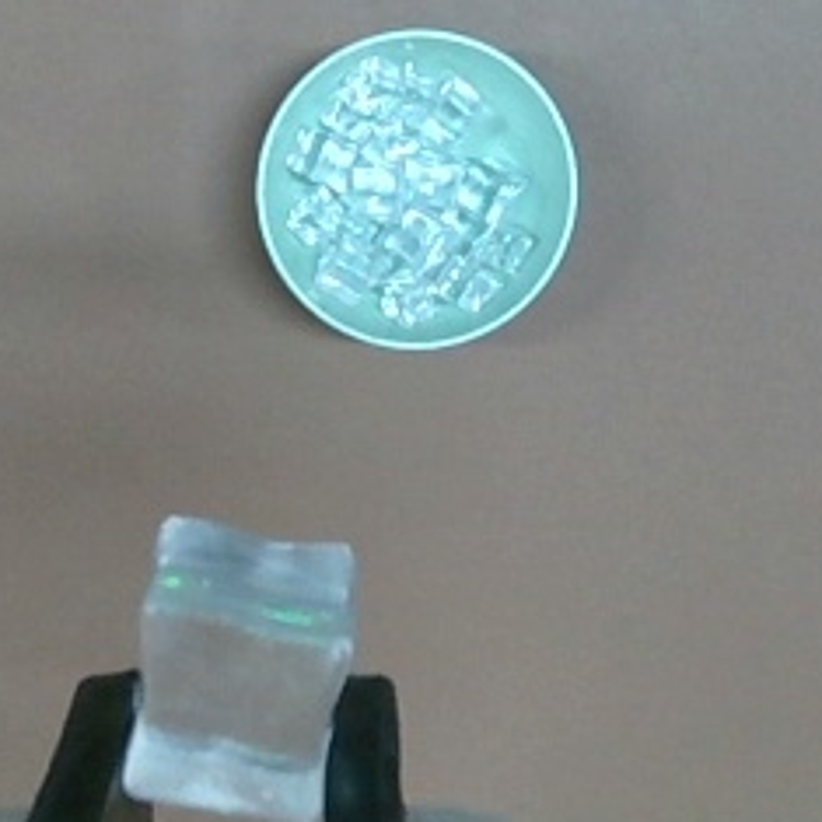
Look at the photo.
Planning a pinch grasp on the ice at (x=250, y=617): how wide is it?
Something like 22 millimeters.
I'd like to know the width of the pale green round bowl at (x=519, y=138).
136 millimeters wide.
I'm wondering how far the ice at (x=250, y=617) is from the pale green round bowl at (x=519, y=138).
Roughly 460 millimeters.
